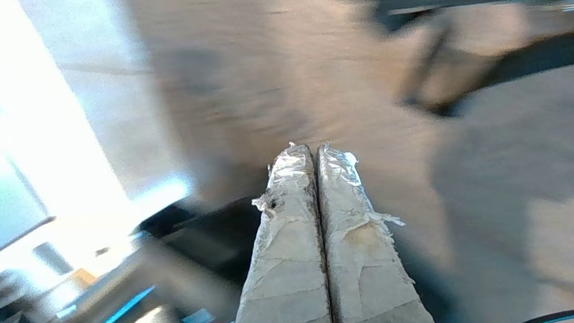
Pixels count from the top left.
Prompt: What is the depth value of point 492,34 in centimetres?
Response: Approx. 33.6cm.

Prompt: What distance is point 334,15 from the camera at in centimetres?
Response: Approx. 42.3cm.

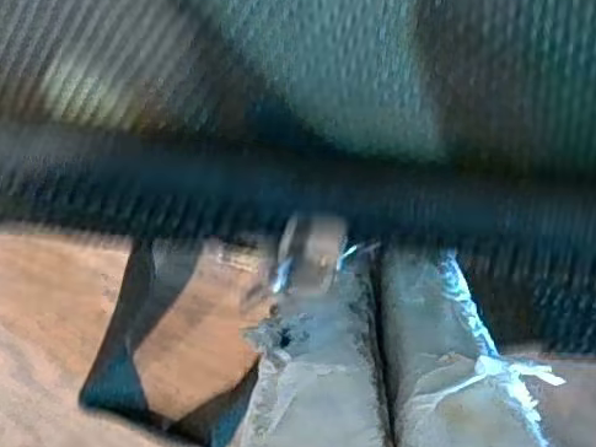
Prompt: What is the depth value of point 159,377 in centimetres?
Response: Approx. 30.7cm.

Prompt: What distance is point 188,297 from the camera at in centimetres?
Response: Approx. 28.8cm.

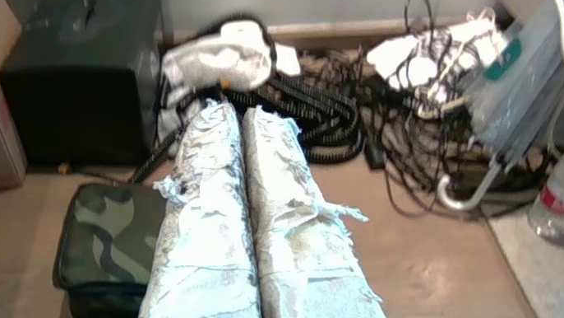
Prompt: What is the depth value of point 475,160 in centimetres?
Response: Approx. 113.7cm.

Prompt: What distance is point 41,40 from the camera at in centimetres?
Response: Approx. 95.1cm.

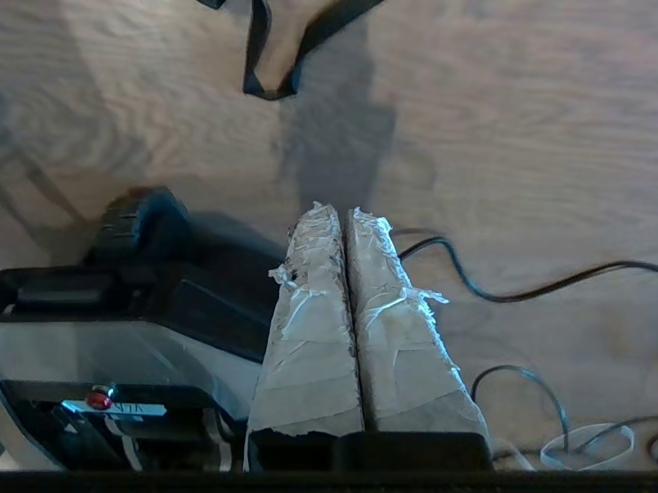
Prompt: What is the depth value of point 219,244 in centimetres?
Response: Approx. 63.2cm.

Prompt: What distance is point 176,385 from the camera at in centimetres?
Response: Approx. 41.9cm.

